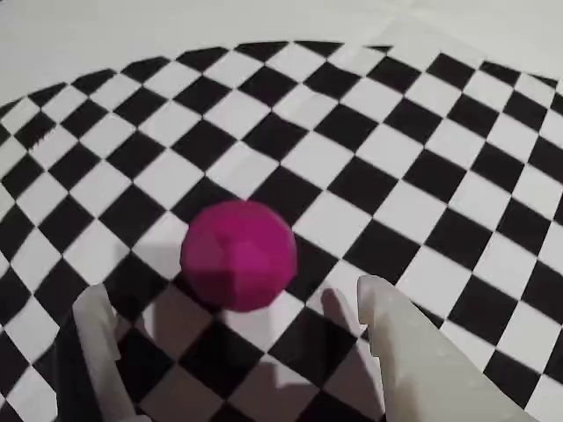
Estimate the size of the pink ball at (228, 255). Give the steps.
True size ≈ 3.3 cm
Edges: (181, 255), (296, 255)
Apparent size = 296 - 181 = 115 px
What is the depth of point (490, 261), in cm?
15.7
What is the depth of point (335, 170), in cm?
17.8
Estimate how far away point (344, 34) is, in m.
0.224
